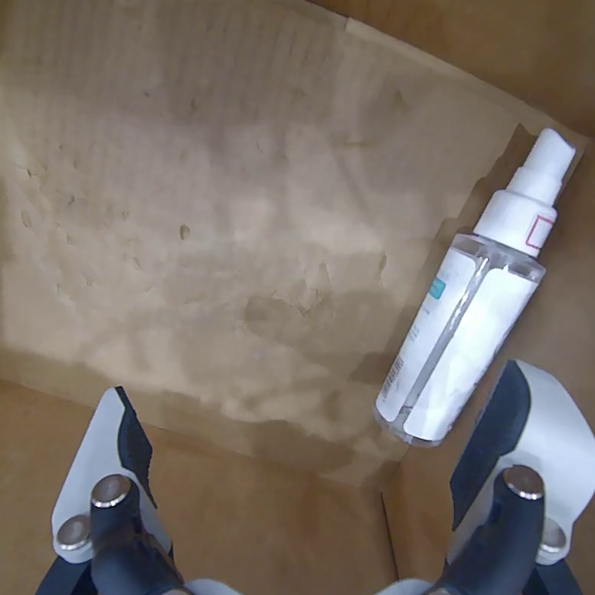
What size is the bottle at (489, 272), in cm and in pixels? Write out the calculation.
Actual span ~ 14.3 cm
Opposite edges: (392, 432), (568, 143)
Span in the image = sqrt((568 - 392)**2 + (432 - 143)**2) = 338 px
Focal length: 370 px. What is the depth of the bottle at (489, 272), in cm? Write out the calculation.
Depth = focal length * actual span / span in the image = 370 * 14.3 / 338 = 15.7 cm
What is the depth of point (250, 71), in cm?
14.5
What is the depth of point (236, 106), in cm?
15.1
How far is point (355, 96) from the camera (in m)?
0.15
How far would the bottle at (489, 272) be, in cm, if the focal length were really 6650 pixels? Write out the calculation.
Depth = focal length * actual span / span in the image = 6650 * 14.3 / 338 = 281.3 cm
